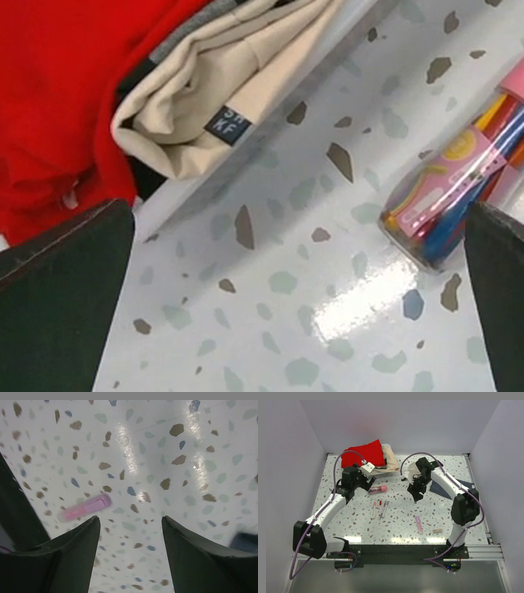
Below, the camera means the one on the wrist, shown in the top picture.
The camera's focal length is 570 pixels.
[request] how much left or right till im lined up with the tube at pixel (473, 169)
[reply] Right 7.9 centimeters
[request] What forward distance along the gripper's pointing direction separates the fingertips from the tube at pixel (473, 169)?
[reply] 8.4 centimeters
